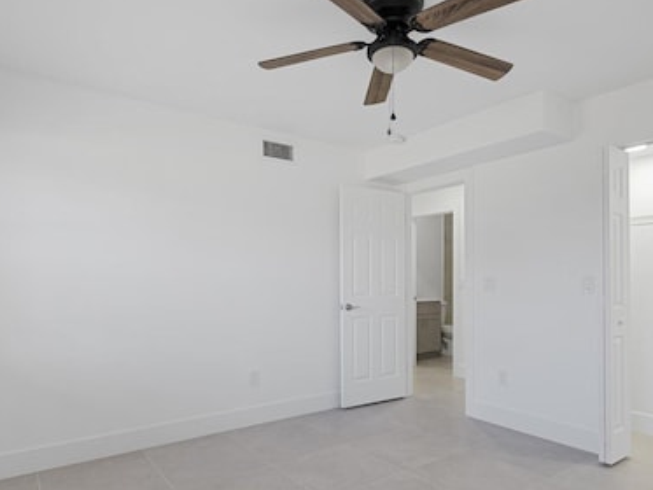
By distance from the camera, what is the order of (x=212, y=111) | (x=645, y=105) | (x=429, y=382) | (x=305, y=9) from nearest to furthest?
(x=305, y=9) → (x=645, y=105) → (x=212, y=111) → (x=429, y=382)

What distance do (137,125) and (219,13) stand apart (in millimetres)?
1432

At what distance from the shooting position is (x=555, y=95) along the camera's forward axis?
3.31 meters

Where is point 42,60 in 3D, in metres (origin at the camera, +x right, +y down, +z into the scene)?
(-1.71, -1.10, 3.00)

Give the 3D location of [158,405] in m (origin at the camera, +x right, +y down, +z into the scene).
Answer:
(-1.25, 1.21, 3.49)

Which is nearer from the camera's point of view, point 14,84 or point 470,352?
point 14,84

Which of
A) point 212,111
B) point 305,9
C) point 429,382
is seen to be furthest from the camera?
point 429,382

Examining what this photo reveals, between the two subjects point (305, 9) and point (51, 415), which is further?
point (51, 415)

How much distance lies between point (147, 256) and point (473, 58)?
2.59 meters

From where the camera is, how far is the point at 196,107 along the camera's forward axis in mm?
3708

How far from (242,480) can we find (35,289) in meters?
1.82

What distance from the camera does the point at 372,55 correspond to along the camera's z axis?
2251 mm

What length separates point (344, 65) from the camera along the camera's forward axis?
2962mm

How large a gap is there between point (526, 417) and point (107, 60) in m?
3.92

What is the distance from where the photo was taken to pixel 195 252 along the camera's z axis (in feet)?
12.3

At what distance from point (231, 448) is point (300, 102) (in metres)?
2.61

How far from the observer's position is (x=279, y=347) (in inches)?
163

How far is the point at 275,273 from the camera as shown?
13.7 feet

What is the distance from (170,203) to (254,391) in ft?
5.54

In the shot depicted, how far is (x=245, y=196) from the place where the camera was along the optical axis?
404cm

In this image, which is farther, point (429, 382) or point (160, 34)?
point (429, 382)

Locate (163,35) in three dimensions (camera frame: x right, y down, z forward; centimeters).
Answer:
(-88, -113, 268)

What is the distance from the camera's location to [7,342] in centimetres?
301
